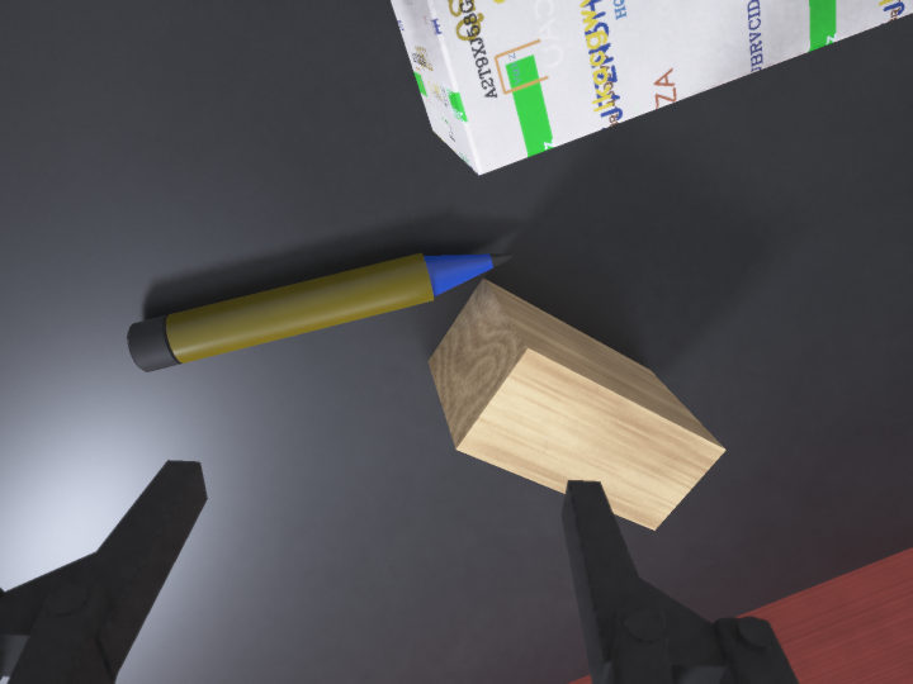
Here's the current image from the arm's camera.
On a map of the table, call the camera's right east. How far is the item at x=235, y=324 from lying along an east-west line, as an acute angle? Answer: 11 deg
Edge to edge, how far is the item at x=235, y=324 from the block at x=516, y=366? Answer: 5 millimetres
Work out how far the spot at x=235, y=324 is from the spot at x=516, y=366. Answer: 85 millimetres
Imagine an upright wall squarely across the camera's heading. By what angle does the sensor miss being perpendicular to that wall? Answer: 29 deg
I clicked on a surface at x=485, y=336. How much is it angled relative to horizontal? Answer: 90 deg
